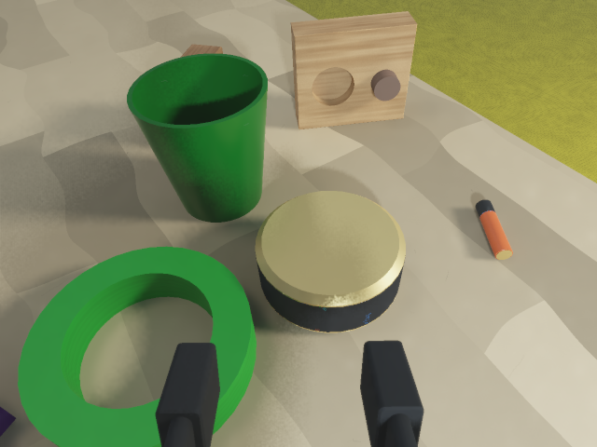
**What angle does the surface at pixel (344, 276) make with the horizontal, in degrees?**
0

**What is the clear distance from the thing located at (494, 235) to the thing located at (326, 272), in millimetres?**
60

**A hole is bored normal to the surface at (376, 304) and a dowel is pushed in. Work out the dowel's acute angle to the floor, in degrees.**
0

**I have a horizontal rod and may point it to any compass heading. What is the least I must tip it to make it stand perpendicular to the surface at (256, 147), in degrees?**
9

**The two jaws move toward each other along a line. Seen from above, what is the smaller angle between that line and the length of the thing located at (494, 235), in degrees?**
90

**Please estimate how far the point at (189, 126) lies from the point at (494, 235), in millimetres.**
195

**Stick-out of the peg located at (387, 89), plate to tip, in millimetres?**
11

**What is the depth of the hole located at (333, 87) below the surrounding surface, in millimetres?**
10

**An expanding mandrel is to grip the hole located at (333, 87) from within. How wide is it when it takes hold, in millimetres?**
34

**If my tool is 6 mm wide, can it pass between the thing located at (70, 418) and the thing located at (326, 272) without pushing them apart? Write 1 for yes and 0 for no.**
1

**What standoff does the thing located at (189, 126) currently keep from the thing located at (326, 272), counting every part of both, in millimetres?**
31

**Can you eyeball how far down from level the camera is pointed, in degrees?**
47

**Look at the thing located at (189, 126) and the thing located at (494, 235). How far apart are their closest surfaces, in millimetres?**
147

